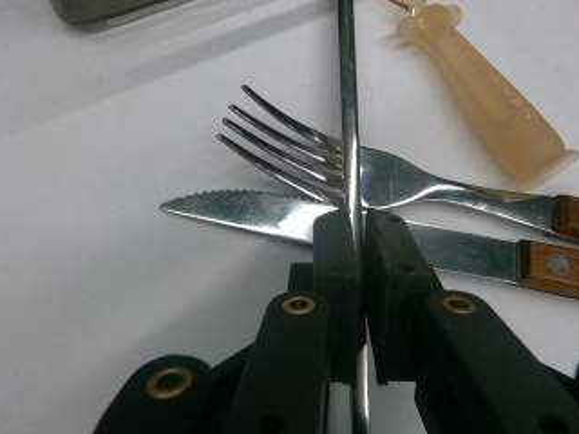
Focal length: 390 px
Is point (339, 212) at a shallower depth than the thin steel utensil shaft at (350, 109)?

Yes.

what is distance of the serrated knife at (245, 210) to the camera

0.123 m.

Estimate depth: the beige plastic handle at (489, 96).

0.124 m.

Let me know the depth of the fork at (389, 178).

0.121 m.

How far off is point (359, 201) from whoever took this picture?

0.105 m.

